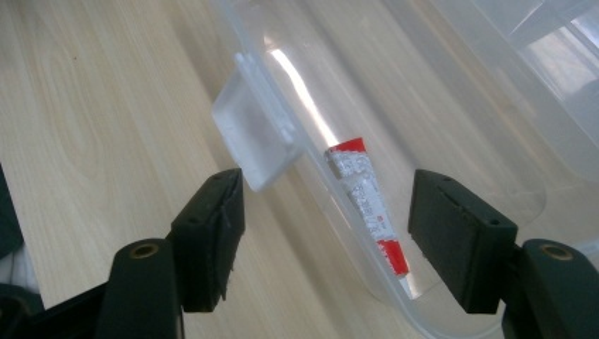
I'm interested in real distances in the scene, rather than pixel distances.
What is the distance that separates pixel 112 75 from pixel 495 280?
0.318 m

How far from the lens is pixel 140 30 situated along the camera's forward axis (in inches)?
11.39

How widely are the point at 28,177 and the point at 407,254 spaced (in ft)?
1.027

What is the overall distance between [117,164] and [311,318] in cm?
19.9

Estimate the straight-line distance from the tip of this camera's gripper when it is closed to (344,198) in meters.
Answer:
0.140

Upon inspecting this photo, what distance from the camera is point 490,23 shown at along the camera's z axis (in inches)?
11.65

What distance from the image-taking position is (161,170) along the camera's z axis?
0.833 ft

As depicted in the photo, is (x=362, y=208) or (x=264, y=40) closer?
(x=362, y=208)

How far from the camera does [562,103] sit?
0.276 meters

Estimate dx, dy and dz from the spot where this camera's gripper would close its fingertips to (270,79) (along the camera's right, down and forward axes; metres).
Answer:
(-0.024, -0.057, 0.054)

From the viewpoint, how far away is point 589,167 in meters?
0.262

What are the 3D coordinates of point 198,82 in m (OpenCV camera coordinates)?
(-0.090, -0.079, 0.276)

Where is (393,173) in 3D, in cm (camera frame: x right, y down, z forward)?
(8.0, 0.2, 25.7)

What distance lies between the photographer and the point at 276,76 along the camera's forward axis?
277 mm

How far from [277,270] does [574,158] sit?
271 mm

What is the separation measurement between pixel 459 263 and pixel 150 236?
227mm

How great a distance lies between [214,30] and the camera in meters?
0.291

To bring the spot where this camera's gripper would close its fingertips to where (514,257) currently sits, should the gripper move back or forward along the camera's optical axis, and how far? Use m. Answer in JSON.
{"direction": "back", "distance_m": 0.043}

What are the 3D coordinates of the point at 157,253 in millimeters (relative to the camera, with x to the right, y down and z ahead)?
(-30, 18, 64)

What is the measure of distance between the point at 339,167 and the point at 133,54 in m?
0.217

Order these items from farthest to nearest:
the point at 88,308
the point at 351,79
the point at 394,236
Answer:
1. the point at 351,79
2. the point at 394,236
3. the point at 88,308

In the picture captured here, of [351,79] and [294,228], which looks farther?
[351,79]

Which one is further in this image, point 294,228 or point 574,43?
point 574,43

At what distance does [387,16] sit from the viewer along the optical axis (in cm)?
29.6

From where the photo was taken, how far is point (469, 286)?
2.88 inches

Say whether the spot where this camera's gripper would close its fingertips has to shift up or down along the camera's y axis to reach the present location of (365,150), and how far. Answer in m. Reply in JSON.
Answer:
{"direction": "up", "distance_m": 0.025}

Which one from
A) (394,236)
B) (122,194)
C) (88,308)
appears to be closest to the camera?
(88,308)
